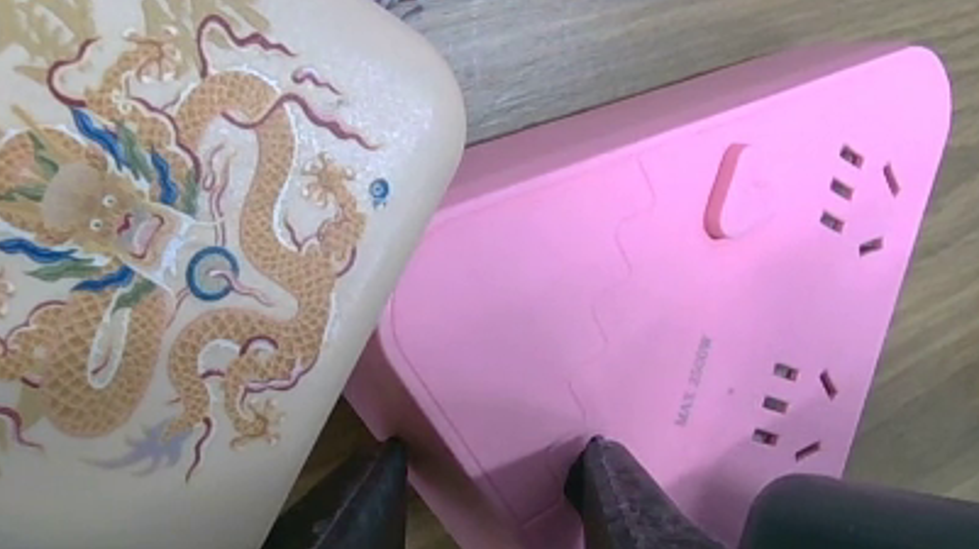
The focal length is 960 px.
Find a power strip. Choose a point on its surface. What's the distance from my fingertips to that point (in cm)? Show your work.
Where the fingertips would meet: pixel (491, 457), depth ~ 14.9 cm
Power strip: pixel (660, 272), depth ~ 15.2 cm
Ahead = object depth - fingertip depth = 15.2 - 14.9 = 0.3 cm
Right of the fingertips ~ 2.7 cm
Down from the fingertips ~ -2.9 cm
Straight-line distance = sqrt(ahead**2 + right**2 + down**2) = sqrt(0.3**2 + 2.7**2 + (-2.9)**2) = 4.0 cm
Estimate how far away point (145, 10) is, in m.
0.072
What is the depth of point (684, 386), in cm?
16.0
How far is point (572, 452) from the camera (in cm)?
14.9
